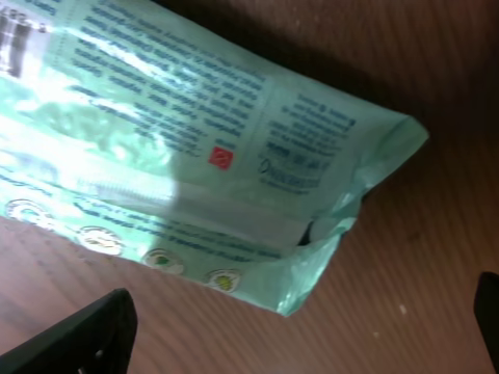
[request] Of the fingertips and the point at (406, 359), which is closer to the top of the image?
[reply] the fingertips
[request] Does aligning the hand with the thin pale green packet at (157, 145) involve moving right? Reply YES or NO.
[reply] NO
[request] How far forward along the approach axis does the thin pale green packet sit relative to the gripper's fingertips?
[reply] ~1.2cm
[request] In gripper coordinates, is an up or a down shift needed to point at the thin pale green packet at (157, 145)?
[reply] up
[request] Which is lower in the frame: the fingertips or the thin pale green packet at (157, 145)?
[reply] the fingertips
